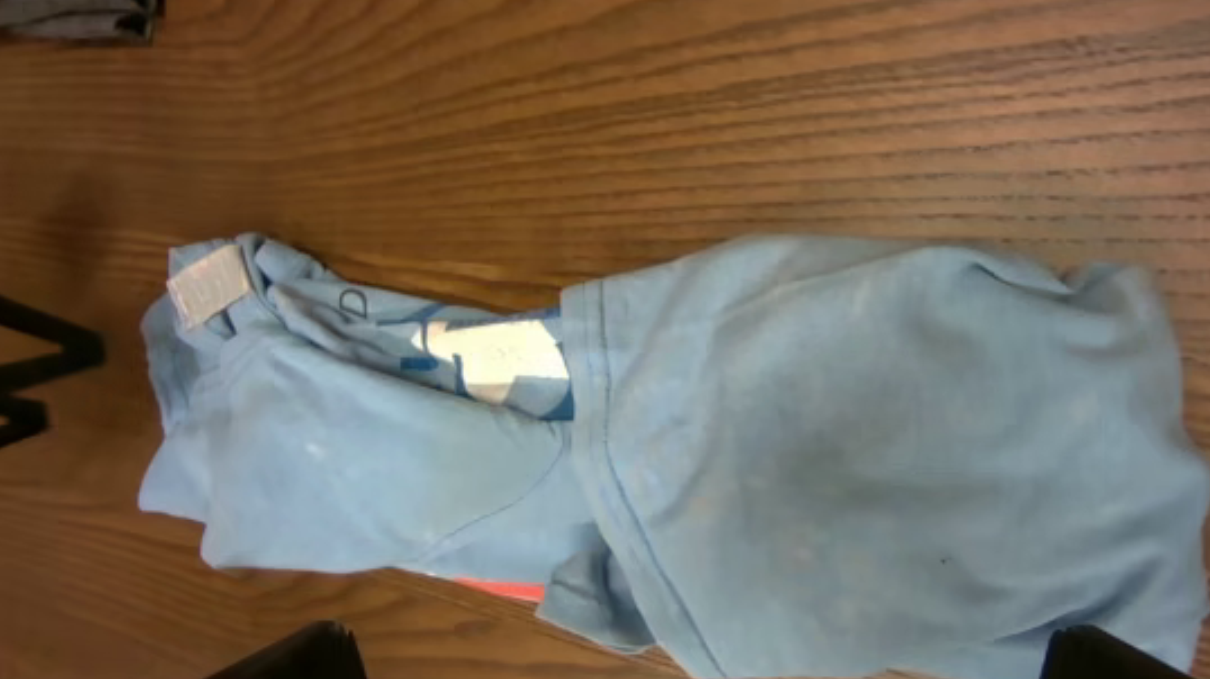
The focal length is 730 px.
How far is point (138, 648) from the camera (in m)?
0.437
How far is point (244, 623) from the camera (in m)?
0.402
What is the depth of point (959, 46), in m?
0.245
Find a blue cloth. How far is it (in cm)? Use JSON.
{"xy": [869, 477], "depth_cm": 24.1}
